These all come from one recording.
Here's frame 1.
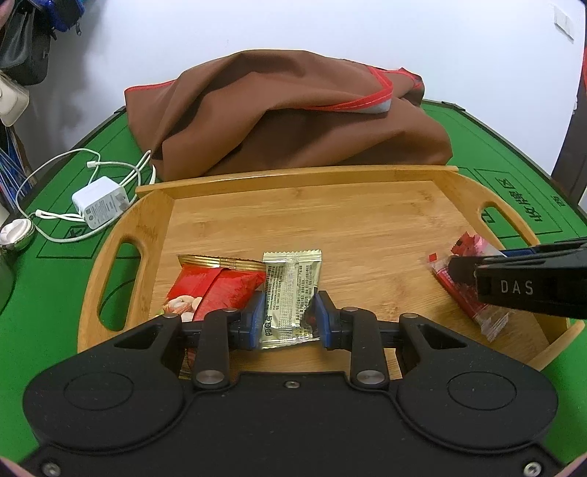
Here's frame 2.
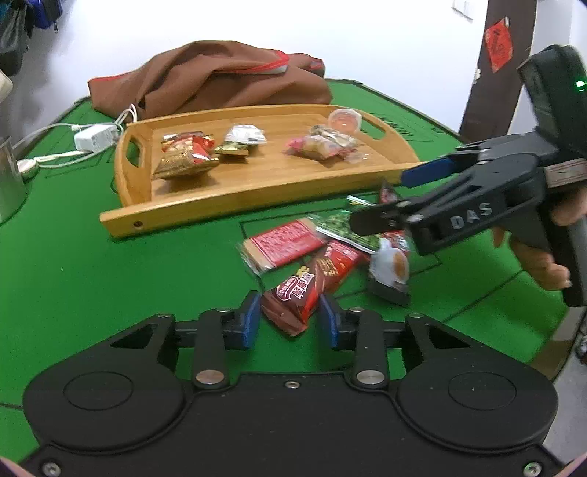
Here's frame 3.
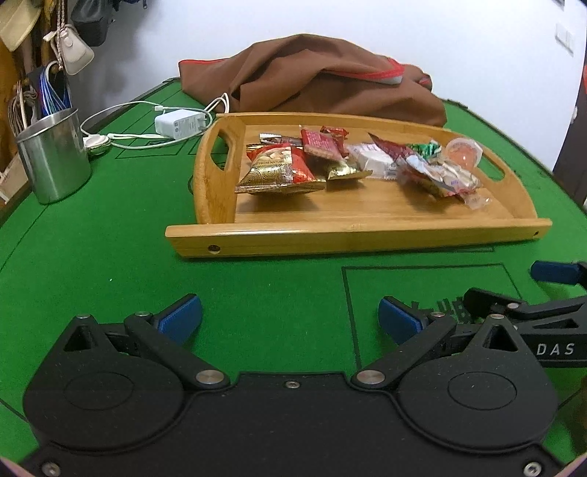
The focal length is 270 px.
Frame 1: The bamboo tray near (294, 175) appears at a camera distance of 27 centimetres.
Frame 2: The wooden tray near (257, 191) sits 23 centimetres from the camera.
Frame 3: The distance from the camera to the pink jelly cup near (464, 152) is 28 centimetres.
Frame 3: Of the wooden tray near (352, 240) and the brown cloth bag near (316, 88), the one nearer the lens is the wooden tray.
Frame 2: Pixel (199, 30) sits 66 centimetres from the camera.
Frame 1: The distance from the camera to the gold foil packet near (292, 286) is 16 centimetres.
